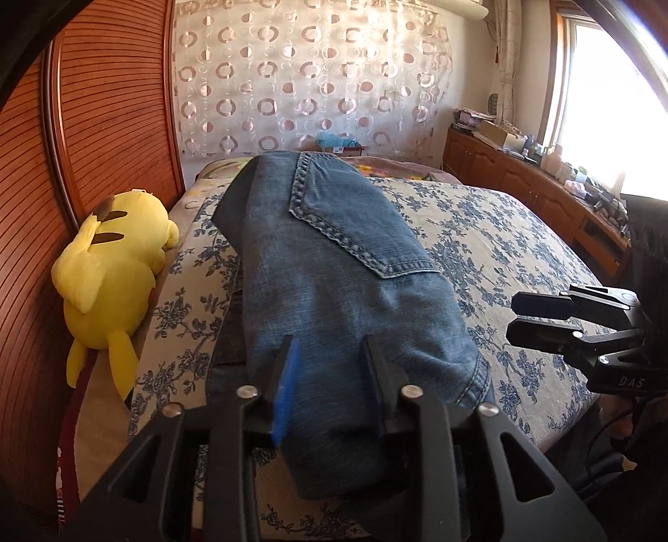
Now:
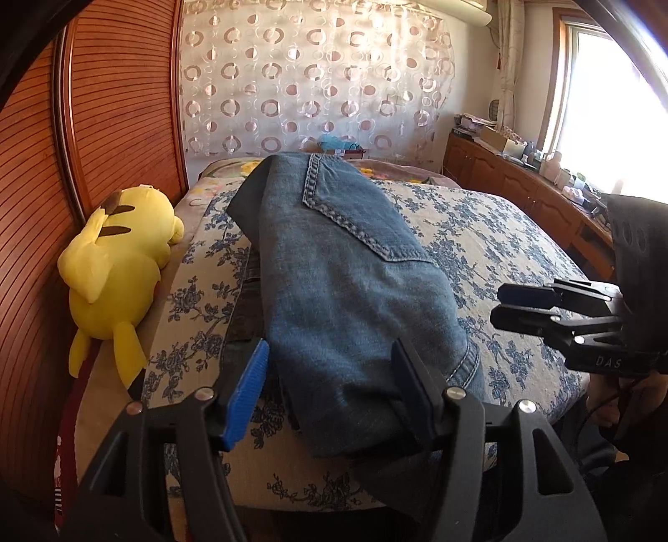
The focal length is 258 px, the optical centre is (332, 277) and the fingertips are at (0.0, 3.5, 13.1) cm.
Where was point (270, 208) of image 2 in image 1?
[254, 220]
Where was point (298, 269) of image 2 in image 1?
[283, 296]
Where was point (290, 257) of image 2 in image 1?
[274, 280]
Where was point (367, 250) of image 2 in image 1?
[360, 267]
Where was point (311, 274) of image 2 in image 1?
[297, 302]
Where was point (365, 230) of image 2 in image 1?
[358, 242]
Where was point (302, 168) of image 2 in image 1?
[290, 170]
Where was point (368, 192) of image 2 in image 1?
[364, 194]
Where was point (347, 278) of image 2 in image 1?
[336, 306]
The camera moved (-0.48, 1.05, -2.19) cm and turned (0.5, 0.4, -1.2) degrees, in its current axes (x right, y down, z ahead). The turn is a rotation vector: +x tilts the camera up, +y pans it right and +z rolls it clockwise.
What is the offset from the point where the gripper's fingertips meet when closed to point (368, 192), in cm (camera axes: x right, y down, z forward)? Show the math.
Same point in image 1: (364, 194)
Lens distortion: small
With the camera's turn undone = (364, 194) rotated by (-0.5, -0.4, 1.2) degrees = (364, 197)
Disparity in y = 197 - 192 = 5 px, too small to triangulate
Estimated depth ≈ 22.0 cm
Right of the camera ≈ 3.2 cm
Down from the camera ≈ -7.6 cm
Offset = (right, down, depth) - fingertips = (3.2, -7.6, 22.0) - (0.0, 3.5, 13.1) = (3.2, -11.1, 8.9) cm
Between the fingers? no
